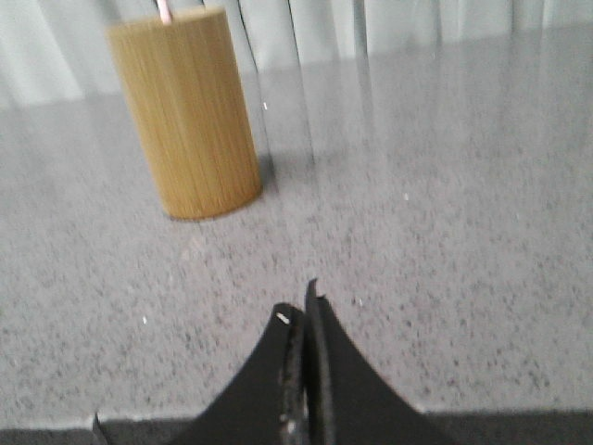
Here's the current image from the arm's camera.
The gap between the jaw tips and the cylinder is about two hundred sixteen millimetres.
